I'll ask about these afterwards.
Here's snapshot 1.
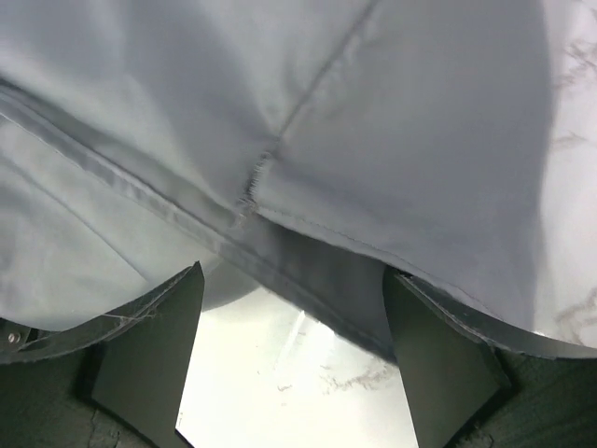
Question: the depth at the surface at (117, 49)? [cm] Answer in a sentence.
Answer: The surface at (117, 49) sits about 16.7cm away.

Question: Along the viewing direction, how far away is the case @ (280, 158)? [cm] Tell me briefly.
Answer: Looks like 18.0cm.

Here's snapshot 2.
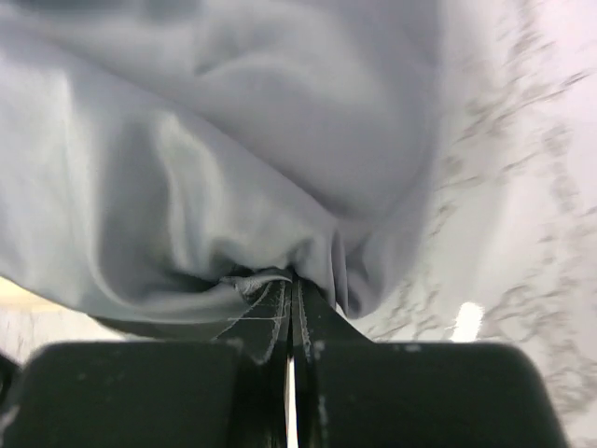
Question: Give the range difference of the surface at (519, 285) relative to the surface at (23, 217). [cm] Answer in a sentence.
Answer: My estimate is 4.4cm.

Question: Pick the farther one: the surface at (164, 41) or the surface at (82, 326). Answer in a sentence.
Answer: I'd go with the surface at (82, 326).

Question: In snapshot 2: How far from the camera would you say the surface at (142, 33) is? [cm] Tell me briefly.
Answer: Approximately 23.0cm.

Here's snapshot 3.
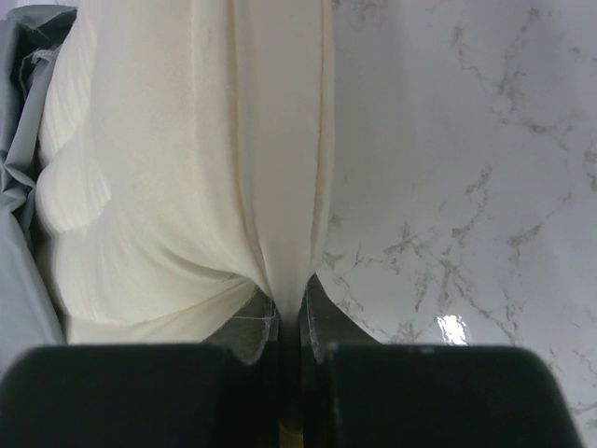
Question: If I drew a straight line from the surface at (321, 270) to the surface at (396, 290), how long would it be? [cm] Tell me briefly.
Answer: Around 5.5cm.

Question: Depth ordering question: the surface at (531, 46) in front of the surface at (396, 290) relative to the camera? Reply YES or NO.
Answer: YES

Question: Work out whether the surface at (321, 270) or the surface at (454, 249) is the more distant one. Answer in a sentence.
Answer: The surface at (321, 270) sits farther back.

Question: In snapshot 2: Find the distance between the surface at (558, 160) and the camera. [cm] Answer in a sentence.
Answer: The depth is 22.4cm.

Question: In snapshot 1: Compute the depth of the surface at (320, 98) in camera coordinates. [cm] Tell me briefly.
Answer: About 18.0cm.

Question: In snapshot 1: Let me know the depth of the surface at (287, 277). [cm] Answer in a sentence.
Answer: That's 16.5cm.

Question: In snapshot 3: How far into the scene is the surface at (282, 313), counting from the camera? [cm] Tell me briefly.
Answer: Maybe 9.9cm.

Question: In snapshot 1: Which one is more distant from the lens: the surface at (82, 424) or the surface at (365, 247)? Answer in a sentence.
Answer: That would be the surface at (365, 247).

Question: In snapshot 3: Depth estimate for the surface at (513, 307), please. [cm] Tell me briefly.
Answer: 18.4cm.

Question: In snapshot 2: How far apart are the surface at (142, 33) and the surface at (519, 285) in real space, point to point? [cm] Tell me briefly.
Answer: Best guess: 28.5cm.

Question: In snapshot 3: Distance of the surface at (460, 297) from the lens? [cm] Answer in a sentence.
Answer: That's 20.0cm.

